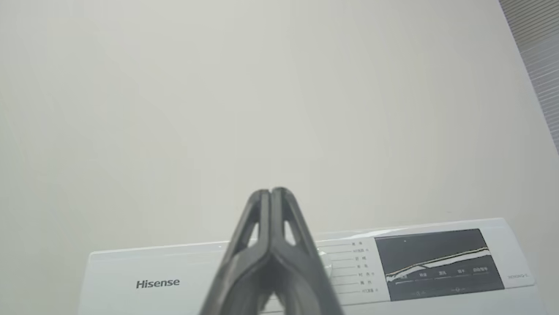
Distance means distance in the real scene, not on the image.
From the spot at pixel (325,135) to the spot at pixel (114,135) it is 65 cm.
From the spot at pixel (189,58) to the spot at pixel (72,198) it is 56 cm.
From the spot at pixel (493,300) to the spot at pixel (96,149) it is 104 cm.
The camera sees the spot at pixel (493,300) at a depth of 46 cm.
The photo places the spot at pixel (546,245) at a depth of 108 cm.
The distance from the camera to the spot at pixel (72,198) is 101 cm.
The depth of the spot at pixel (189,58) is 119 cm.
